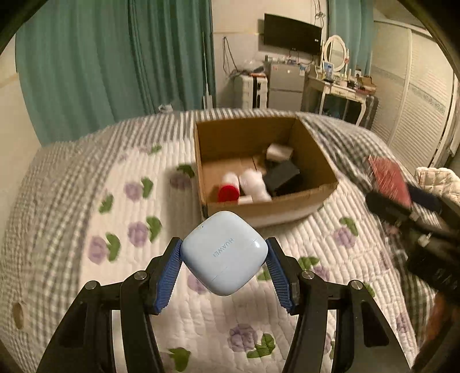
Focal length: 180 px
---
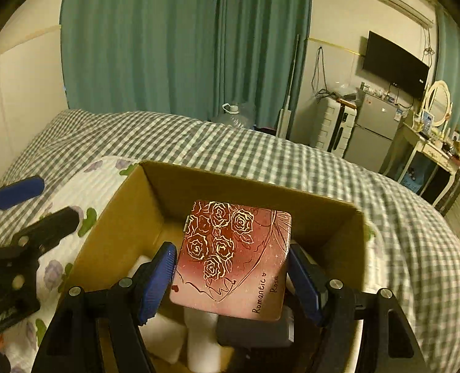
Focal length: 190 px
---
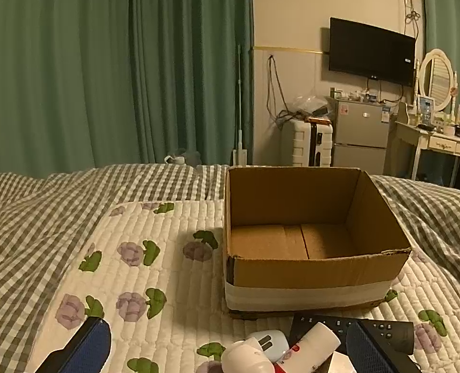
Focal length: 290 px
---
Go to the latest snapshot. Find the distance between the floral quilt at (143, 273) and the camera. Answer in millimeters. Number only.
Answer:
378
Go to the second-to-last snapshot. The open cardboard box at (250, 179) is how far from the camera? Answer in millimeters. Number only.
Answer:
157
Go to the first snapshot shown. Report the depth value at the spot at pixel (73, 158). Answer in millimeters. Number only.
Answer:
393
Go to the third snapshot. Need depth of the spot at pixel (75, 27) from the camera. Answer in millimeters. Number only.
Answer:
1253
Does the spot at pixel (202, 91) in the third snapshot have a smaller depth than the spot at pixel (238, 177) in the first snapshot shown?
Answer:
No.
